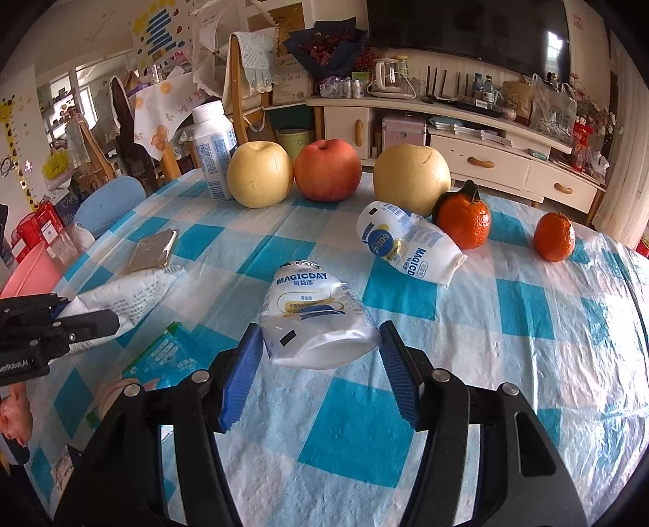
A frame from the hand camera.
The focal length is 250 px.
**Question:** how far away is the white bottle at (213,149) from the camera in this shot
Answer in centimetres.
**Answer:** 26.0

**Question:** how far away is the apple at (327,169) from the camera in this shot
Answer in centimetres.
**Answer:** 24.5

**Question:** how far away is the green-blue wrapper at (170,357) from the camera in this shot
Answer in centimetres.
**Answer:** 12.8

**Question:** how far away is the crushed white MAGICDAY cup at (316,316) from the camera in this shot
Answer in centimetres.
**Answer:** 11.0

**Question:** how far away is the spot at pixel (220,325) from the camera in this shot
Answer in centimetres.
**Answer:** 17.1

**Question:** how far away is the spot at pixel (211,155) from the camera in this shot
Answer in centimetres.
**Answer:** 26.6

